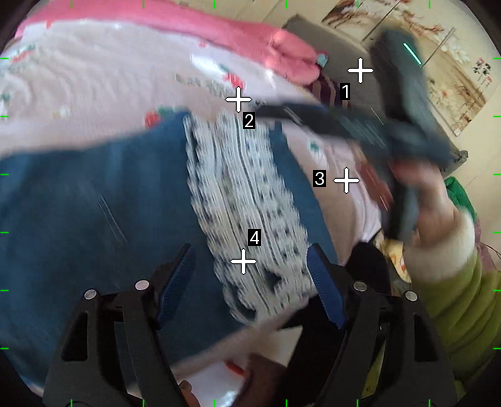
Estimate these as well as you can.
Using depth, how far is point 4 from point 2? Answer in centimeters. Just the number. 32.3
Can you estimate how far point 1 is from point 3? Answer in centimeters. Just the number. 138.8
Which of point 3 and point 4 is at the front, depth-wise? point 4
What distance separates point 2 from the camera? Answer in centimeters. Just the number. 35.2
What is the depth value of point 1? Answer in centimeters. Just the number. 109.8
